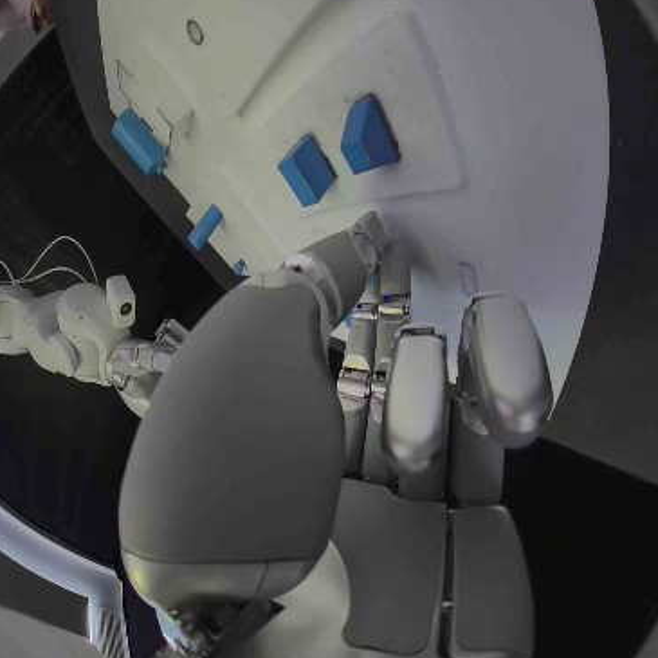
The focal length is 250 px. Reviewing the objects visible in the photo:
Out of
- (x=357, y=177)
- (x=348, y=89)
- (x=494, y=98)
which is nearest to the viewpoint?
(x=494, y=98)

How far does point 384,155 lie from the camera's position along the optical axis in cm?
8.1

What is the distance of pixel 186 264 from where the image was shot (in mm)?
716

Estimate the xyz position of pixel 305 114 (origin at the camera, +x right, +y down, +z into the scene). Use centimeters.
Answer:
(-0.9, -7.6, 9.3)

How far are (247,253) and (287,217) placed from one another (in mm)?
109

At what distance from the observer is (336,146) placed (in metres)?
0.10

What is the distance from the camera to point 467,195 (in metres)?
0.09

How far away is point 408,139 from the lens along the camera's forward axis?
79mm

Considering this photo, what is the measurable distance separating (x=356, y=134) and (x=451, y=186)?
1.61 inches

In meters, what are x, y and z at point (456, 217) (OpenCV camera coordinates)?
(0.058, -0.040, 0.098)

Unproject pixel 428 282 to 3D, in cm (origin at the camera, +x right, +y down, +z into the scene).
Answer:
(6.0, -2.3, 14.2)

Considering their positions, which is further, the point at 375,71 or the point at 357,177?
the point at 357,177

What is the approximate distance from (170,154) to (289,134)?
7.65 inches

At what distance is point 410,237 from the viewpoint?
0.408 feet

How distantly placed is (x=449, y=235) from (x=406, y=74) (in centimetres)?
6.4

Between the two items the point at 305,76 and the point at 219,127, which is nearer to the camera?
the point at 305,76

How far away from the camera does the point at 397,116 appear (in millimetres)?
74

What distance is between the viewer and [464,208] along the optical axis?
9.2 cm

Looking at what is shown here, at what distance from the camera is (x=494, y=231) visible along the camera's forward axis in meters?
0.09

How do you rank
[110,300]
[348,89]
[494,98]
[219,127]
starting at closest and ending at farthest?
[494,98], [348,89], [219,127], [110,300]

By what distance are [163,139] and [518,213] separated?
239 millimetres

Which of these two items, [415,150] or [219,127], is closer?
[415,150]

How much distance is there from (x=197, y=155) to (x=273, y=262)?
11.3cm
